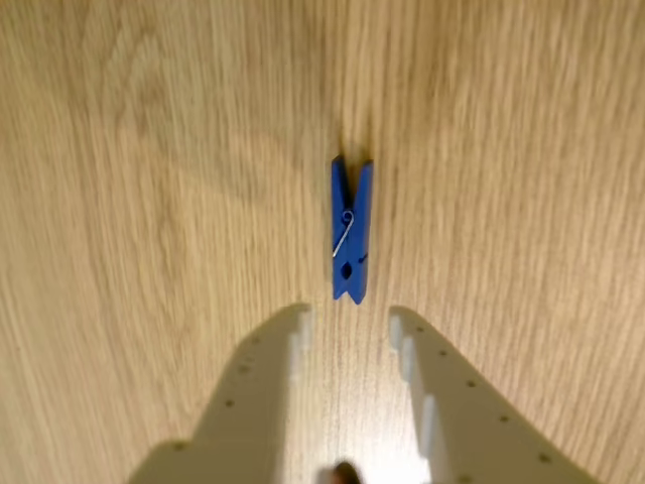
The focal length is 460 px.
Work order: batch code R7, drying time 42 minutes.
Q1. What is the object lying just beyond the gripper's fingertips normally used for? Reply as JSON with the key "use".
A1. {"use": "holding laundry on a clothesline"}

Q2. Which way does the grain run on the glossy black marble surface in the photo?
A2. The surface is not black marble; it is light brown with a wood grain that runs roughly up and down the photo.

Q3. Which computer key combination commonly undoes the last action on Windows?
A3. Ctrl+Z

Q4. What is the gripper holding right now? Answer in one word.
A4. Nothing

Q5. What depth would a depth sensor at the camera report for the peg at x=350, y=231?
A5. 15.0 cm

Q6. I want to know how far the peg at x=350, y=231 is from point x=361, y=305.
A6. 3.2 cm

Q7. What's the distance to point x=324, y=301 from the camera position?
A7. 16.8 cm

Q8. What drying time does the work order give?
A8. The work order gives a drying time of 42 minutes.

Q9. How far into the scene is point x=406, y=291, counting from the camera?
A9. 16.3 cm

